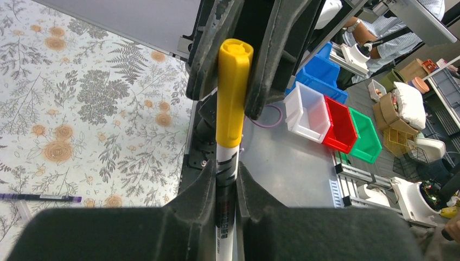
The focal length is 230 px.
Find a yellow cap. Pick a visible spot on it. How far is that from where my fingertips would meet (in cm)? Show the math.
Where the fingertips would meet: pixel (227, 162), depth ~ 14.9 cm
Yellow cap: pixel (235, 51), depth ~ 7.8 cm
Forward = object depth - fingertip depth = 7.8 - 14.9 = -7.1 cm
Right of the fingertips ~ 0.4 cm
Down from the fingertips ~ -4.6 cm
Distance = sqrt(forward**2 + right**2 + down**2) = sqrt((-7.1)**2 + 0.4**2 + (-4.6)**2) = 8.5 cm
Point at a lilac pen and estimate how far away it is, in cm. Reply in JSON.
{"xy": [51, 198], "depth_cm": 38.4}
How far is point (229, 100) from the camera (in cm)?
8.8
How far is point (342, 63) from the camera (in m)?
1.256
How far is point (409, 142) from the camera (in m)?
3.000
